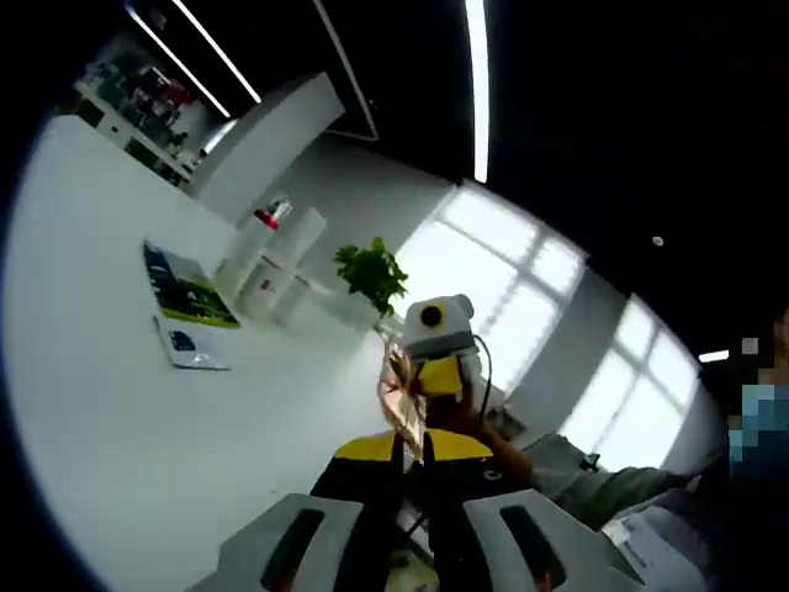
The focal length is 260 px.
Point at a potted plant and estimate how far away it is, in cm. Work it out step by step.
Position in the image: (371, 270)
Opposite edges: (353, 245), (392, 307)
Size in pixels = sqrt((392 - 353)^2 + (307 - 245)^2) = 73 px
Actual size: about 32.1 cm
Depth = focal length * actual size / size in pixels = 260 * 32.1 / 73 = 114.3 cm
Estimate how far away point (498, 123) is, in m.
1.833
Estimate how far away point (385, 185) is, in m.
2.891
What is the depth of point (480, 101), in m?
1.444
